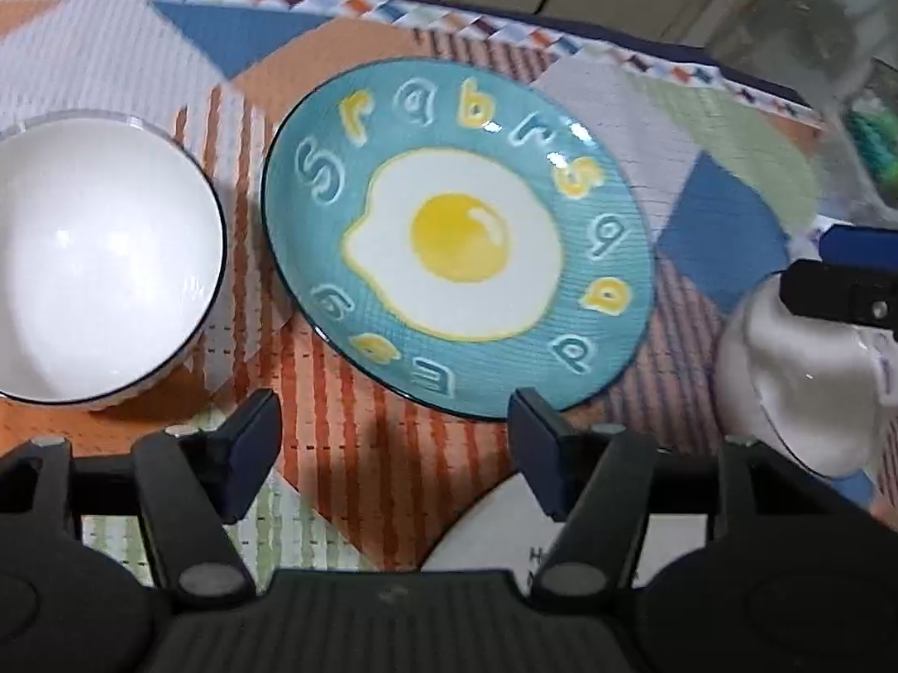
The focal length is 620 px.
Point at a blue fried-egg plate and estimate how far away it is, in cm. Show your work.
Pixel: (452, 230)
Opposite edges: (278, 129), (638, 345)
Size in pixels = sqrt((638 - 278)^2 + (345 - 129)^2) = 420 px
True size ≈ 19.4 cm
Distance = focal length * true size / size in pixels = 620 * 19.4 / 420 = 28.6 cm
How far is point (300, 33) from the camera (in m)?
0.353
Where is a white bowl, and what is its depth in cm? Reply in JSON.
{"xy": [71, 256], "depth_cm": 23.5}
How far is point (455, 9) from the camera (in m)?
0.406
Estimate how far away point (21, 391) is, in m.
0.183
